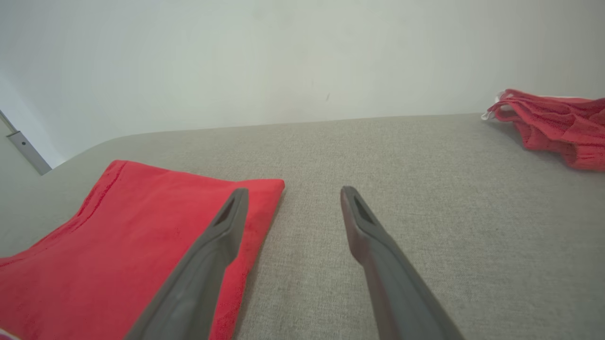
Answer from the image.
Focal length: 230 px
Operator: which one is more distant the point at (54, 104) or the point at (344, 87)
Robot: The point at (54, 104).
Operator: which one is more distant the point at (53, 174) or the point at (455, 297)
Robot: The point at (53, 174).
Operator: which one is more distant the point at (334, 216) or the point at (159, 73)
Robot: The point at (159, 73).
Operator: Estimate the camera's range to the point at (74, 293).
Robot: 6.0 inches.
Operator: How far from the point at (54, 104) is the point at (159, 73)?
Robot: 18.9 inches.
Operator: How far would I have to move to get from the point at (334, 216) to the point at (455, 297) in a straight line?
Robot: 4.1 inches.
